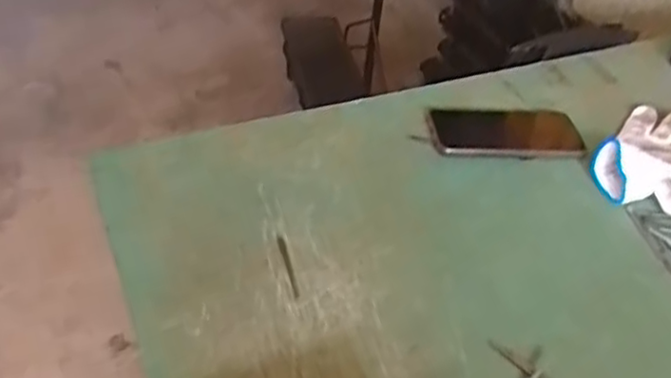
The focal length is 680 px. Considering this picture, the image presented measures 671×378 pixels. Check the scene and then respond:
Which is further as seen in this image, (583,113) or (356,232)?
(583,113)

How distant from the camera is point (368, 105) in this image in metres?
0.771

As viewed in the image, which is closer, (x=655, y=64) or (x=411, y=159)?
(x=411, y=159)

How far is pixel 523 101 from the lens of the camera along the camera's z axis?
80.4 cm

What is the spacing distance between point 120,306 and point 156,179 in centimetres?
70.8

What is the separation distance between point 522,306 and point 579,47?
0.443 metres

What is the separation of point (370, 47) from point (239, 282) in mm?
1251

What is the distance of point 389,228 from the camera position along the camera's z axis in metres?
0.637

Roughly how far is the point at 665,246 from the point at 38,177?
1.335 m

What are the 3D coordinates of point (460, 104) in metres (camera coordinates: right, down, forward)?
(0.144, -0.097, 0.786)

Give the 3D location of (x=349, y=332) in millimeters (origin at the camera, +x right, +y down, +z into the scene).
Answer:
(11, 115, 544)

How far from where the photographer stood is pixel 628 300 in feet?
1.947

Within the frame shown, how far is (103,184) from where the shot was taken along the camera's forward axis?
2.089 ft

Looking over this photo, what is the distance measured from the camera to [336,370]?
0.515 m

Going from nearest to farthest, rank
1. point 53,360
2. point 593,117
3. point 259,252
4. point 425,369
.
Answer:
point 425,369
point 259,252
point 593,117
point 53,360

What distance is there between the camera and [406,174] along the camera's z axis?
69.3 centimetres

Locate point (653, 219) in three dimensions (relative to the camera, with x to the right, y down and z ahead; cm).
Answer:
(31.5, 3.1, 67.5)

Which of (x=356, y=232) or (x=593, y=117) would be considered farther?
(x=593, y=117)

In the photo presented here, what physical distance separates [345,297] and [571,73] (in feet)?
1.523

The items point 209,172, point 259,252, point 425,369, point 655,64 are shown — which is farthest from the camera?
point 655,64

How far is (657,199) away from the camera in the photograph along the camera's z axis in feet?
2.258

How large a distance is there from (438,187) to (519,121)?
0.518 feet

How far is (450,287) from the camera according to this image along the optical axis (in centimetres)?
59.3
